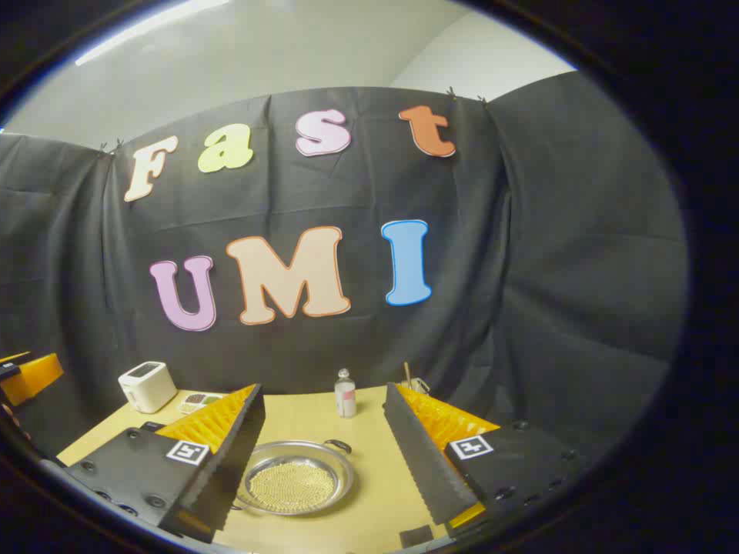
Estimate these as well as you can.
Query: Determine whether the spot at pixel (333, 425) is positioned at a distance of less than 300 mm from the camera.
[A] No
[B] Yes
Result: A
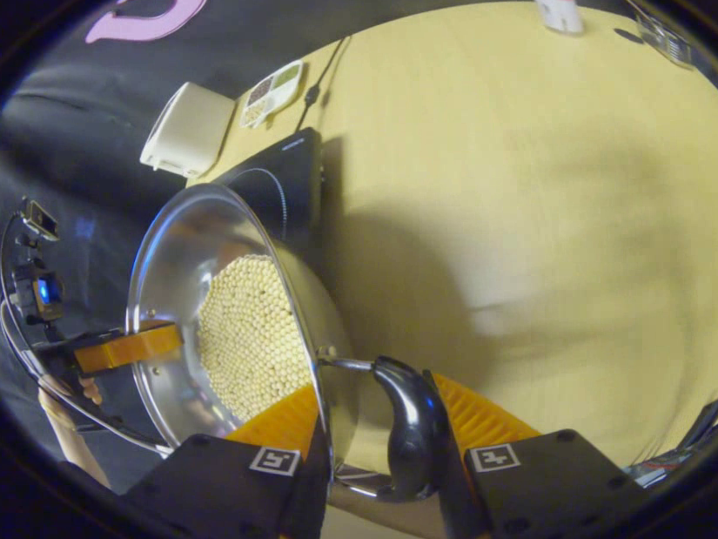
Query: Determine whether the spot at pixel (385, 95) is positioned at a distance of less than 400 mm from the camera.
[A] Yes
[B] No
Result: A
